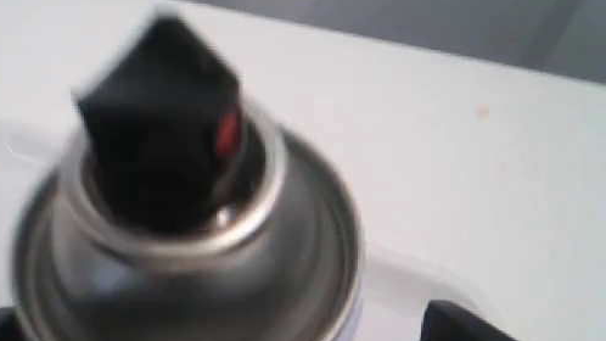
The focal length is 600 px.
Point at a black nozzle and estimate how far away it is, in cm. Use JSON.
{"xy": [166, 166], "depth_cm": 7.7}
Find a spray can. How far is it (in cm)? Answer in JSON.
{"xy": [188, 249], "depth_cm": 8.1}
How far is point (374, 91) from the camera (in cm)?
30.6
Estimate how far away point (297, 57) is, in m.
0.323
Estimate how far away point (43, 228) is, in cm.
9.4
